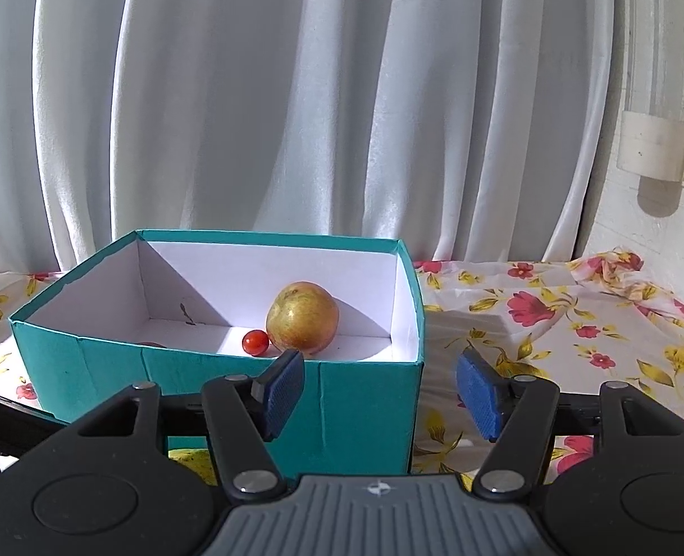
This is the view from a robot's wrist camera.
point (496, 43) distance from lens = 47.2 cm
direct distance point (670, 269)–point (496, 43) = 39.8 cm
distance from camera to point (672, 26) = 34.5 cm
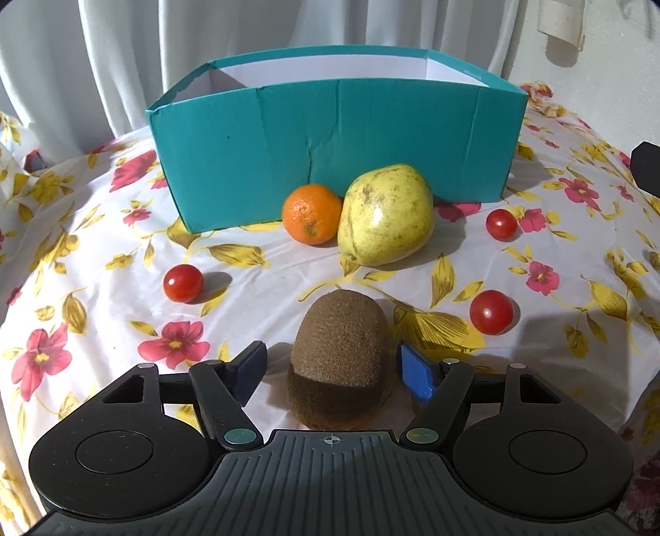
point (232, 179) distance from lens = 20.4 cm
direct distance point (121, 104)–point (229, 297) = 40.8 cm
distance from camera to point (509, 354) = 15.7 cm
